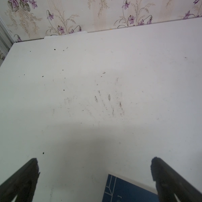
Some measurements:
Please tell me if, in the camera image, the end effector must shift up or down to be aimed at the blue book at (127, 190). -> Down
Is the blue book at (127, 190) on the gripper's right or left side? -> Right
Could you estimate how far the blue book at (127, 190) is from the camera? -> About 0.132 metres
